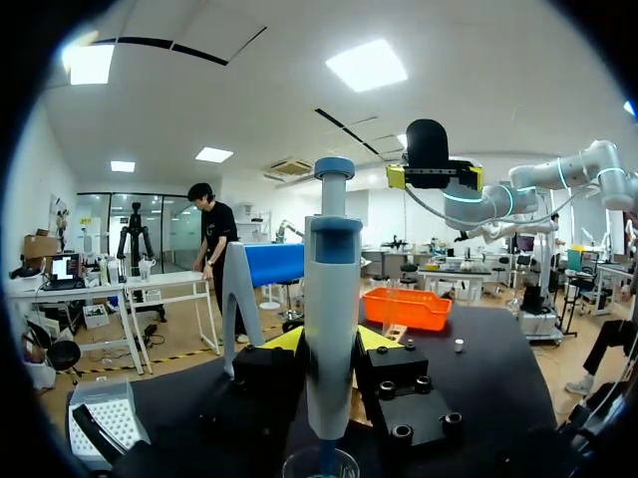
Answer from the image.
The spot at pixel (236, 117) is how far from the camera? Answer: 2.17 metres
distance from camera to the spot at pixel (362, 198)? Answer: 6.02 metres
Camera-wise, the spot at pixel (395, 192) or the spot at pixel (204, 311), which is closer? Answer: The spot at pixel (204, 311)
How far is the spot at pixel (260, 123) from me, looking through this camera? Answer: 2.44 metres
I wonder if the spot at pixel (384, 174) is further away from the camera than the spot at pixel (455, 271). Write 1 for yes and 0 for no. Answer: 1
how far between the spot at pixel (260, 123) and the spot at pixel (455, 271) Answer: 2.93 metres
